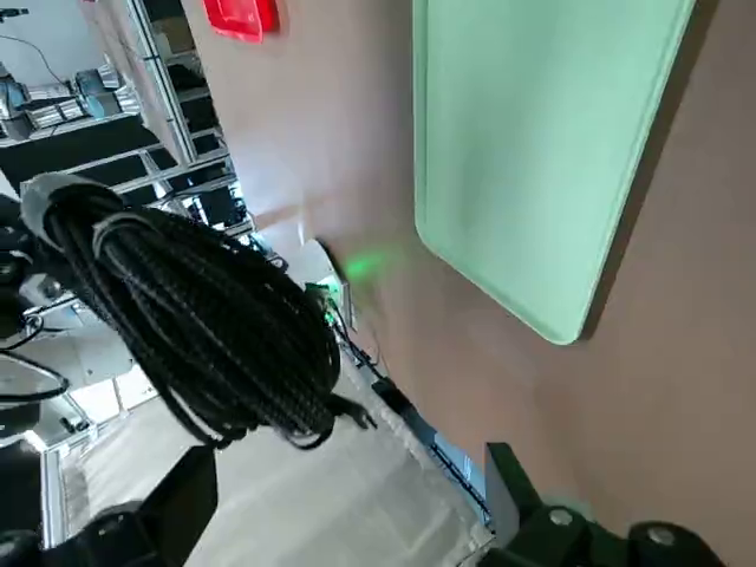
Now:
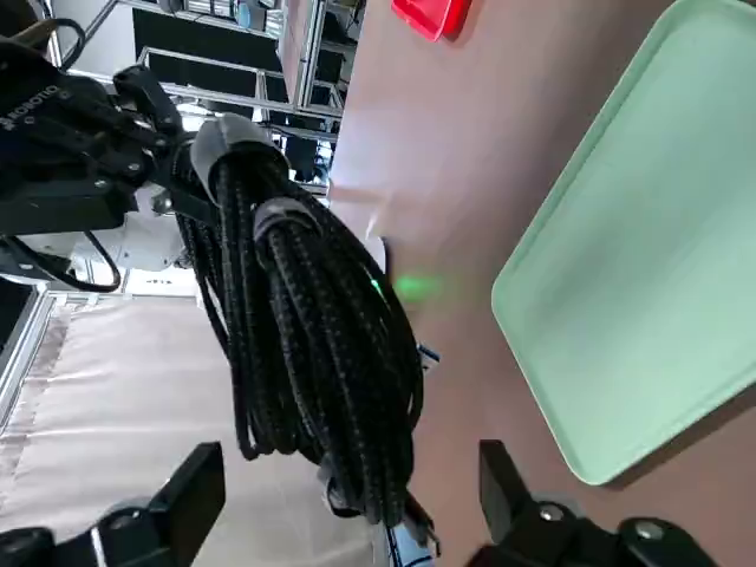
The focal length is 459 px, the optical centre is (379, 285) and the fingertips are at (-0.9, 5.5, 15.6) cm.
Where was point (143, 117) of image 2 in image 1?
[3, 229]
